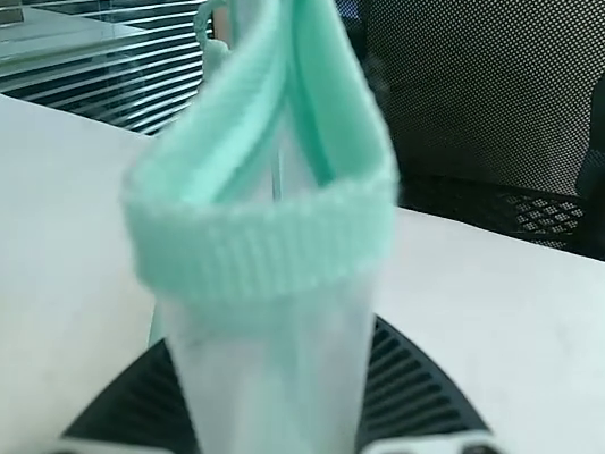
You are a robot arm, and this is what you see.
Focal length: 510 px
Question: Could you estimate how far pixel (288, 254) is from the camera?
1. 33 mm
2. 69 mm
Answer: 2

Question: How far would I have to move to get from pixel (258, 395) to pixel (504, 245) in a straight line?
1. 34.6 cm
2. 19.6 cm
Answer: 1

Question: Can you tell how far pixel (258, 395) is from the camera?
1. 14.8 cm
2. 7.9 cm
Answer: 2

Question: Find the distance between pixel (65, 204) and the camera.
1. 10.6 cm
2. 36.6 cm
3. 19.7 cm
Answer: 2

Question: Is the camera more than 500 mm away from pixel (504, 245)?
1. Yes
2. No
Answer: 2

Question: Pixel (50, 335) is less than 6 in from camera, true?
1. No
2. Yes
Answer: 1

